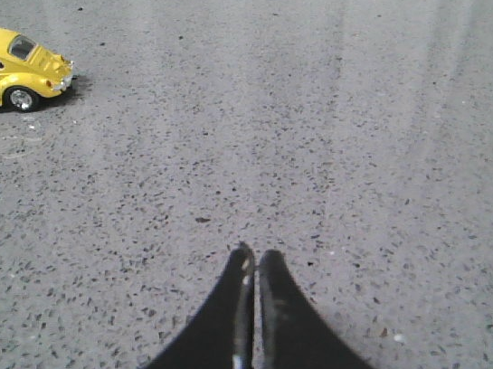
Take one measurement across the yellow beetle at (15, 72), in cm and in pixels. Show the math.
Actual span ≈ 4.4 cm
Edge pixels: (13, 106), (19, 34)
Apparent span = √((19 − 13)² + (106 − 34)²) = 72 px
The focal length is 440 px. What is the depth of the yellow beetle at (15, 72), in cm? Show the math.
Depth = focal length × actual span / apparent span = 440 × 4.4 / 72 = 26.9 cm
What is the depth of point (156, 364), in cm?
6.6
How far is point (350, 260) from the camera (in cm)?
17.1
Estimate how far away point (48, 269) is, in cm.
17.1
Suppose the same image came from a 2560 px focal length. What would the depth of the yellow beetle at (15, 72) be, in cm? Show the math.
Depth = focal length × actual span / apparent span = 2560 × 4.4 / 72 = 156.4 cm
